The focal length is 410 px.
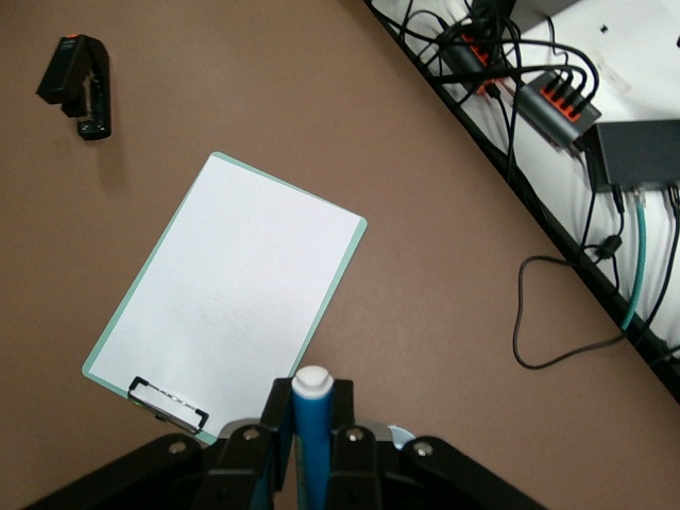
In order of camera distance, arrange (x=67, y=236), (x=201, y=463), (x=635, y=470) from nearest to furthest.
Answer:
(x=201, y=463) < (x=635, y=470) < (x=67, y=236)

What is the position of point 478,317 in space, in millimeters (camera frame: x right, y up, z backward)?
(158, -70, -478)

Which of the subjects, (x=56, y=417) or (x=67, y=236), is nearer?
(x=56, y=417)

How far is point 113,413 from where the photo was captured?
18.03 inches

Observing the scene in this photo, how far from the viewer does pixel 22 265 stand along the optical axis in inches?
19.69

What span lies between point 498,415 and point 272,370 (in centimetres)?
25.7

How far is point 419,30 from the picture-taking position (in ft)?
1.879

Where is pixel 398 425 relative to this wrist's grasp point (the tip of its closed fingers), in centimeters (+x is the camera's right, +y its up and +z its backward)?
(7.3, -12.6, -28.7)

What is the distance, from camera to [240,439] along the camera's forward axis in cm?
11.6

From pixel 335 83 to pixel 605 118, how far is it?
14.43 inches

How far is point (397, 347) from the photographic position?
47.1 centimetres

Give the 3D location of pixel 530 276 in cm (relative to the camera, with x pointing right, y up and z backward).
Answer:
(22.4, -2.4, -48.9)

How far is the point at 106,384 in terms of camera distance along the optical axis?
0.465 metres

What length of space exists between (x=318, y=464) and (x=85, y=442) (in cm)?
42.3

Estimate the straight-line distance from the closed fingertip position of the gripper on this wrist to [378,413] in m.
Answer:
0.316

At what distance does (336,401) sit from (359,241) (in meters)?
0.368

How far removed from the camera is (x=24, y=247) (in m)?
0.506

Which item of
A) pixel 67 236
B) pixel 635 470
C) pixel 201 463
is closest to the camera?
pixel 201 463

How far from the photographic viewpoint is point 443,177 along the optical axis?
0.520m

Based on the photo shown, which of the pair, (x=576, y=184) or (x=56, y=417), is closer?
(x=56, y=417)

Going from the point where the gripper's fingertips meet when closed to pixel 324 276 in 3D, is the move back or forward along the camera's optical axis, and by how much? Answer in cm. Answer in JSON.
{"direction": "forward", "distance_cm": 32.6}

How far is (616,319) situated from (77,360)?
633 millimetres

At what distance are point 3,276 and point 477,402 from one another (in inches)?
22.90

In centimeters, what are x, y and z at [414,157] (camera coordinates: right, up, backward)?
(9.3, 12.7, -52.7)

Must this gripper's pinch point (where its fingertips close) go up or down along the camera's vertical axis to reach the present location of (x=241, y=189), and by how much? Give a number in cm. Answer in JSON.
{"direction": "up", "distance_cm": 14.4}

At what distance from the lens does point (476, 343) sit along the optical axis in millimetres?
471

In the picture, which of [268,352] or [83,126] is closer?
[268,352]
